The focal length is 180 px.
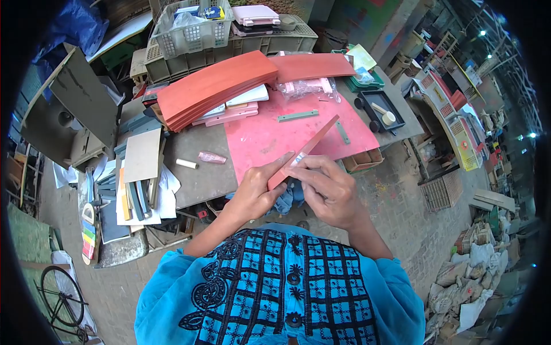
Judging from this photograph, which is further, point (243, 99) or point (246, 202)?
point (243, 99)

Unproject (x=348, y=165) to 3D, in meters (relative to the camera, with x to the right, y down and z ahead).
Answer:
(0.382, -0.060, 0.907)

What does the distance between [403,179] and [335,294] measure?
6.066ft

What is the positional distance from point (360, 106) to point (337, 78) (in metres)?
0.214

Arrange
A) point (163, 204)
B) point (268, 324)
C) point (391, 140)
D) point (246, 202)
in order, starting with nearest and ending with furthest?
point (268, 324)
point (246, 202)
point (163, 204)
point (391, 140)

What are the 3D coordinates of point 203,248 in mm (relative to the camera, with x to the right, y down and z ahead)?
(-139, 134, 290)

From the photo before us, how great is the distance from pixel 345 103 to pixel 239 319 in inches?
33.27

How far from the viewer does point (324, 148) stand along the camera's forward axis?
642 mm

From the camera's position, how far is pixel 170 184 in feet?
1.719

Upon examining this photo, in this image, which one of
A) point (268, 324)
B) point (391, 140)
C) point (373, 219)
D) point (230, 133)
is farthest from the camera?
point (373, 219)

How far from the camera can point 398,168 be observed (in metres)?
1.585

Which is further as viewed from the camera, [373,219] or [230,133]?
[373,219]

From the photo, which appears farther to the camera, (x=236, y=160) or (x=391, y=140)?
(x=391, y=140)

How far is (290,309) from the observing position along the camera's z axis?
159 mm

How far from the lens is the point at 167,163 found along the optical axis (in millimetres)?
549

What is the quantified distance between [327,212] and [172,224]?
45.28 inches

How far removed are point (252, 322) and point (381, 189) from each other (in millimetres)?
1683

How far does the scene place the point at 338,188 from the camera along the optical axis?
0.681ft

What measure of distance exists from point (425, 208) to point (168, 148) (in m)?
2.387

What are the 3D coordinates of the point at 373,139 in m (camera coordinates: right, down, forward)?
(0.434, -0.170, 0.703)

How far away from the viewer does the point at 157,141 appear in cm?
48.0

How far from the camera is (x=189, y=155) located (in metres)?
0.569

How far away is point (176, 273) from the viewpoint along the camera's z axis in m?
0.191
